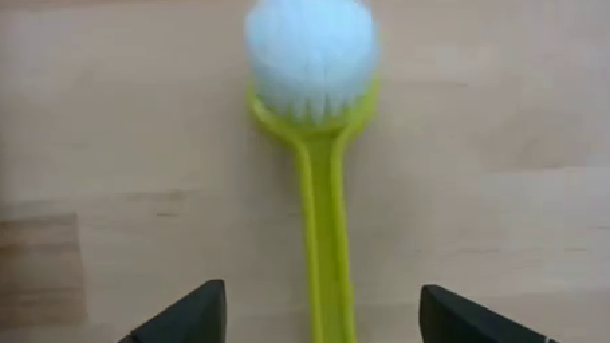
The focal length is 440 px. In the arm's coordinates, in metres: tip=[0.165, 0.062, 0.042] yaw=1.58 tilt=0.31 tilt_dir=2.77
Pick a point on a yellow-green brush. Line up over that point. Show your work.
Yellow-green brush: pixel (319, 249)
Spot straight below the gripper: (303, 272)
Error right in the image ≈ 0.005 m
Error up in the image ≈ 0.007 m
Image right, in the arm's axes = (cos(yaw), sin(yaw)) = (cos(1.58), sin(1.58)) = (-0.009, 1.000)
Image up, in the arm's axes = (-sin(yaw), cos(yaw)) = (-1.000, -0.009)
Move = error right × image right + error up × image up = 0.005 × (-0.009, 1.000) + 0.007 × (-1.000, -0.009) = (-0.007, 0.005) m
Goal = tip + move = (0.165, 0.062) + (-0.007, 0.005) = (0.158, 0.067) m
Distance to move = √((-0.007)² + 0.005²) = 0.009 m
Lined up before moving (within 0.02 m)? 0.009 < 0.02, so yes
